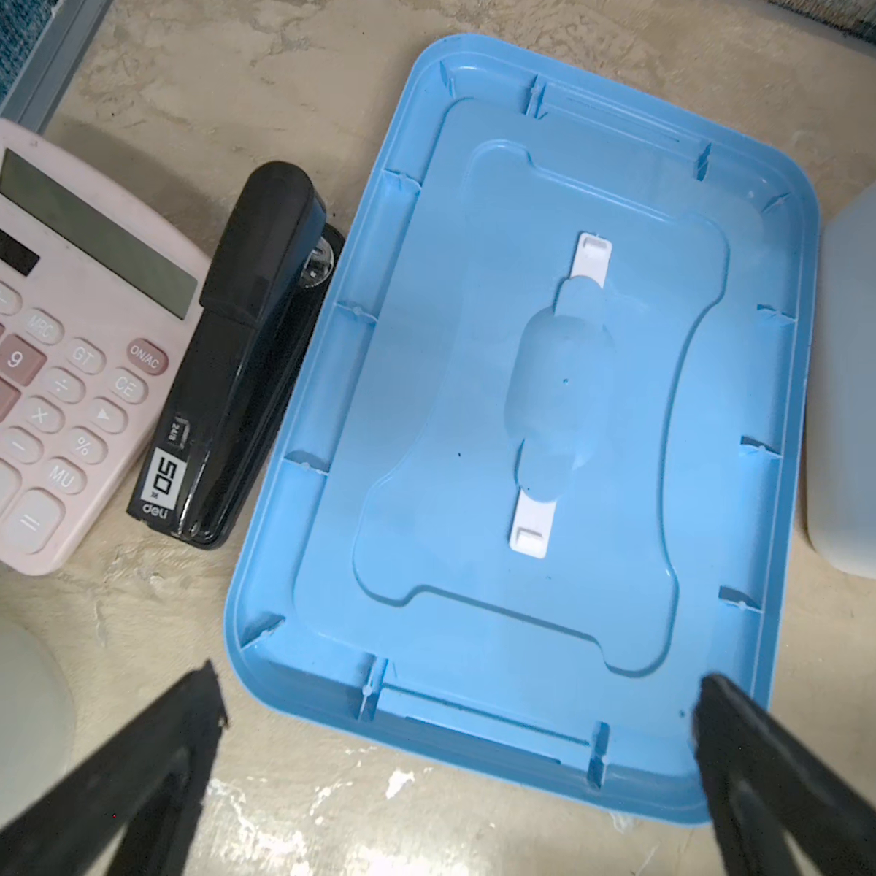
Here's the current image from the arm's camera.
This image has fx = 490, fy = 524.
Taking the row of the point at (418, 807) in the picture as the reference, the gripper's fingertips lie above it.
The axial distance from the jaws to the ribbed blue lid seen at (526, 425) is 6.2 inches.
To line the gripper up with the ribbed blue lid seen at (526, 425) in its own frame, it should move 1.5 inches right and 0.9 inches down.
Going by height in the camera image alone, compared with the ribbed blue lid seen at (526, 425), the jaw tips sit lower.
